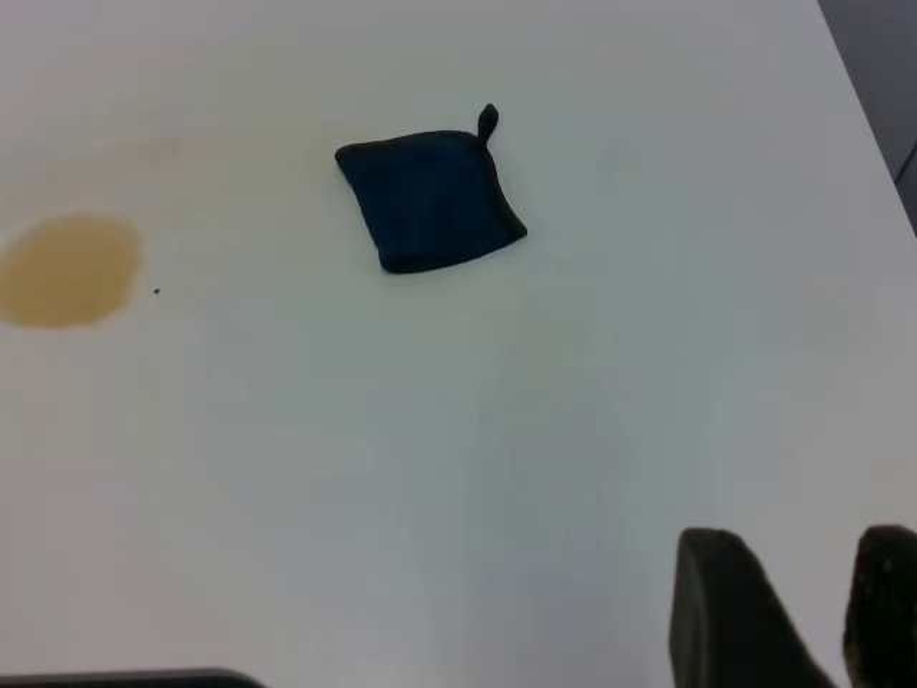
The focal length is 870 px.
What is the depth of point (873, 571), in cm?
12.2
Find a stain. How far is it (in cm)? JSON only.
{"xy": [70, 267], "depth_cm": 59.2}
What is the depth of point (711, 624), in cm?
9.7
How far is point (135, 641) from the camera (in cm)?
46.2
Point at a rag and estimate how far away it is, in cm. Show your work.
Position in the image: (429, 201)
Endpoints: (363, 216), (497, 177)
Apparent span = √((497 − 363)² + (216 − 177)²) = 140 px
Actual span ≈ 10.1 cm
Depth = focal length × actual span / apparent span = 870 × 10.1 / 140 = 62.8 cm
